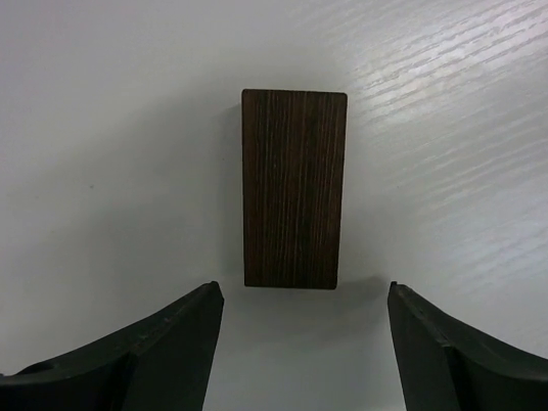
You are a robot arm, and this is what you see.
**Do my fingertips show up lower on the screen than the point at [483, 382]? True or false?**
false

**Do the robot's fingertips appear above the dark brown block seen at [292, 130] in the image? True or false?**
false

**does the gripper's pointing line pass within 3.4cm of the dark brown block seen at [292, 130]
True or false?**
false

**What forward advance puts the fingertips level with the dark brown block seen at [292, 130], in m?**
0.015

